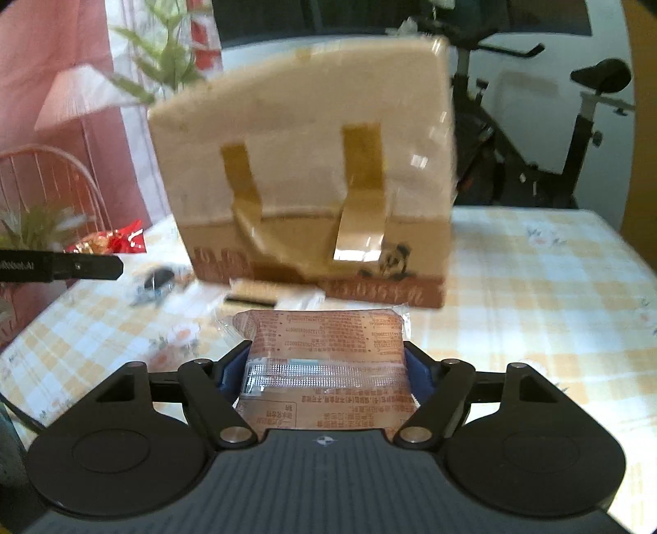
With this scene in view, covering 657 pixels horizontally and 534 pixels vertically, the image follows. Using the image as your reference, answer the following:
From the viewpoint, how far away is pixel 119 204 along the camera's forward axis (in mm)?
569

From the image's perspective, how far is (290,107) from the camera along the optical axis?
19.8 centimetres

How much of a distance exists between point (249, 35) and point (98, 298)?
130.0 centimetres

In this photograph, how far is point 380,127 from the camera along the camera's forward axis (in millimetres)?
188

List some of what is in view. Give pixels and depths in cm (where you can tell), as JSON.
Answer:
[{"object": "pale cracker pack", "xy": [263, 294], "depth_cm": 28.8}, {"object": "box", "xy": [304, 164], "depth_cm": 22.2}, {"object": "exercise bike", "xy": [578, 150]}, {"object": "red packet", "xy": [110, 242]}, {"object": "checked tablecloth", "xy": [534, 287], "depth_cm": 25.4}]

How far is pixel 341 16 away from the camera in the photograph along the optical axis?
3.748ft

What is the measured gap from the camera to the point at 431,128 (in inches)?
6.97

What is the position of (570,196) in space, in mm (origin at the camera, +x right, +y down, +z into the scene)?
(868, -267, 802)

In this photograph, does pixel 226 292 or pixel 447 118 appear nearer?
pixel 447 118

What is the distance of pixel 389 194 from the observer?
0.212m

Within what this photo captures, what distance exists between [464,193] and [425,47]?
1.275 metres

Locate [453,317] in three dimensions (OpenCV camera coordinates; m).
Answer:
(0.111, 0.039, 0.247)

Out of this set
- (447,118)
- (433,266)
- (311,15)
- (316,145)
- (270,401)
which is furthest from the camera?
(311,15)

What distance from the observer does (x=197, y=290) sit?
35.4 centimetres

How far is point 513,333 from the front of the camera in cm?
21.5

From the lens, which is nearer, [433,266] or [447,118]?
[447,118]

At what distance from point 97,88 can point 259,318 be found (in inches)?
27.22

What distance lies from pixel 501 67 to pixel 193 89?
1434 millimetres
